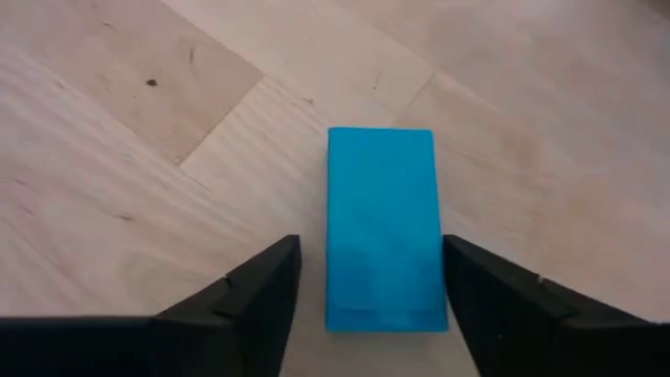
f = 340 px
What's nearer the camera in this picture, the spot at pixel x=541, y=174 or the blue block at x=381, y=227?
The blue block at x=381, y=227 sits closer.
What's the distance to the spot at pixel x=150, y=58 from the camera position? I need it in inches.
Looks like 5.2 in.
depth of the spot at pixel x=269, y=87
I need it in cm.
About 13.5 cm.
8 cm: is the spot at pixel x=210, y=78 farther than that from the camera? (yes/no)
yes
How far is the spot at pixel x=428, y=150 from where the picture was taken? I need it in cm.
Approximately 10.6 cm.
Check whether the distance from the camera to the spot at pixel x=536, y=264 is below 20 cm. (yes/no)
yes
